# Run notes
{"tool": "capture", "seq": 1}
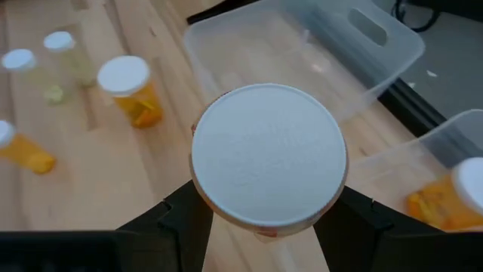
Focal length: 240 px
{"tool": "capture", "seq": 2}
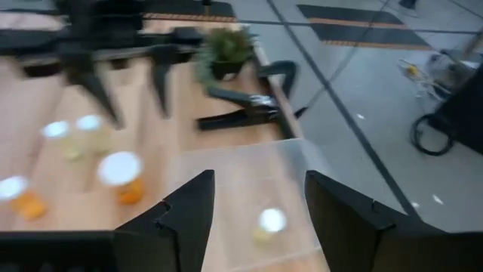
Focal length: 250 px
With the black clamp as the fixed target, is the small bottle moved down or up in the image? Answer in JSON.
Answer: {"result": "up"}
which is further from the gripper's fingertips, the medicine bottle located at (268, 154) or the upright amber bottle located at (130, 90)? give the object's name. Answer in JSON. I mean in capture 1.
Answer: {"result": "upright amber bottle"}
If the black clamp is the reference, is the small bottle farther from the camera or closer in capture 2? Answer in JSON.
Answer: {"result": "closer"}
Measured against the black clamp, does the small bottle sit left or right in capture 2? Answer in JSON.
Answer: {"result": "left"}
